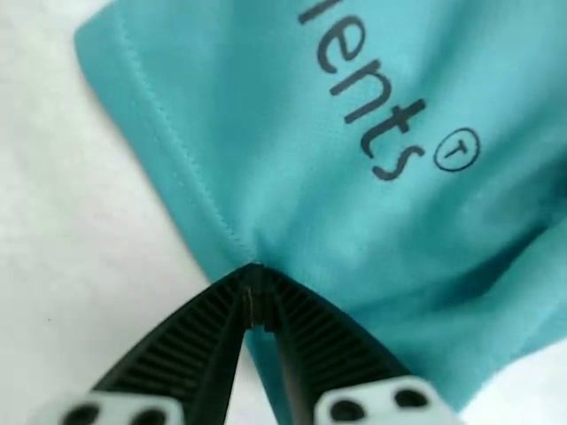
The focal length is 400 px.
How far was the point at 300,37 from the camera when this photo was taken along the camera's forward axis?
0.340 feet

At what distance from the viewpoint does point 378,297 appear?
123 millimetres

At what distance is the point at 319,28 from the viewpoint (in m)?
0.103

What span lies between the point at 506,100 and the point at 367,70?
0.038 metres

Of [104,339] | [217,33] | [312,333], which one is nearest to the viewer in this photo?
[312,333]

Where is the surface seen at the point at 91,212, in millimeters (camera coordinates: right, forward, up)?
(-59, 124, 0)

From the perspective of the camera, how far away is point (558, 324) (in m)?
0.114

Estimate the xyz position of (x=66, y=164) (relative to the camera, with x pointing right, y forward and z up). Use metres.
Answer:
(-0.065, 0.121, 0.015)

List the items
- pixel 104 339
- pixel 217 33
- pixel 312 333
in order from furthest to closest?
pixel 104 339 > pixel 217 33 > pixel 312 333

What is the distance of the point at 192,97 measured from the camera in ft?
0.380

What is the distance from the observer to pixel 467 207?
0.366 ft

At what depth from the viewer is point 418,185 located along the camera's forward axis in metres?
0.111

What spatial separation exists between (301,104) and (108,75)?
56 millimetres

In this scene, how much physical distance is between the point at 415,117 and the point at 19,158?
0.384ft

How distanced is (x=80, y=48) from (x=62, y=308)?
82mm

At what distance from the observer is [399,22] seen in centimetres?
10.2

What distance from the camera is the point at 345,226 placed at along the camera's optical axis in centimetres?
11.7

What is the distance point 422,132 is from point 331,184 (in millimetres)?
28

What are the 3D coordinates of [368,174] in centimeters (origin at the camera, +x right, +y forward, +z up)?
(2.4, 11.3, 1.1)

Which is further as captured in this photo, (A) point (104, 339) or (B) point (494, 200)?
(A) point (104, 339)

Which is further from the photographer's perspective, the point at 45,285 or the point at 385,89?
the point at 45,285

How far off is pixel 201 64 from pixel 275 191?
0.042 m
